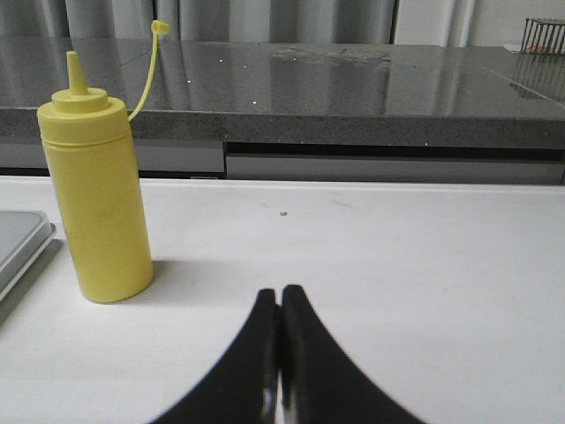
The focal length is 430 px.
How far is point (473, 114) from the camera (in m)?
0.553
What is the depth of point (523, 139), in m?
0.550
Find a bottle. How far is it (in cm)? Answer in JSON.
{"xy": [86, 139], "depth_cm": 30.8}
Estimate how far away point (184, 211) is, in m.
0.520
